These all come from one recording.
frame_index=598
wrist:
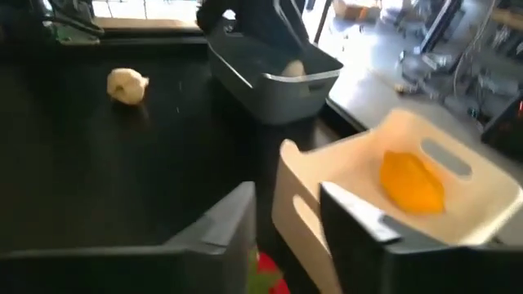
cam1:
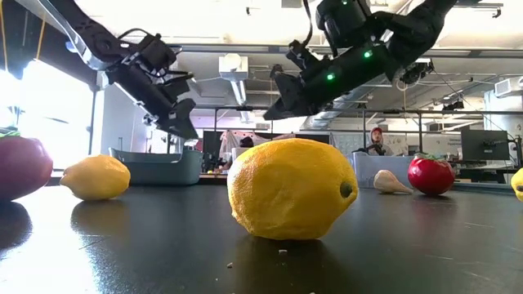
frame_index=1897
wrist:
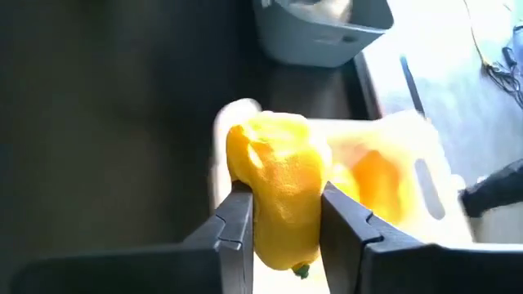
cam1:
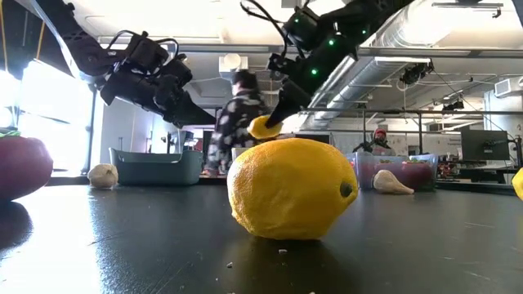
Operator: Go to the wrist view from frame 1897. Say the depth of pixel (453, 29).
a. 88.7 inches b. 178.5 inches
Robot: a
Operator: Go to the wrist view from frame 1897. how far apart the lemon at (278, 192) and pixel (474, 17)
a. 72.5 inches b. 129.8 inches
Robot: b
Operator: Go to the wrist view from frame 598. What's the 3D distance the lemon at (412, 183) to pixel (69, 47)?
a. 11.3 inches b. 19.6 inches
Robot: b
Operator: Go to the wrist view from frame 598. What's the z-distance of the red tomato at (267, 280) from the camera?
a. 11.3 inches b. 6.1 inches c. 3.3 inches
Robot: b
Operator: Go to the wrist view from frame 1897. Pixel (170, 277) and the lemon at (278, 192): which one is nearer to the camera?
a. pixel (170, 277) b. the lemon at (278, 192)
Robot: a
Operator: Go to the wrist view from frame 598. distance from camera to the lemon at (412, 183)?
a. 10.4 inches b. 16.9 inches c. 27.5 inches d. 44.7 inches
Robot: a
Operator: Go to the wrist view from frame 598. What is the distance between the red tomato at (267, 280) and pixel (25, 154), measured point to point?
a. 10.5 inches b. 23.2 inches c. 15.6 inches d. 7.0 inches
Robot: a
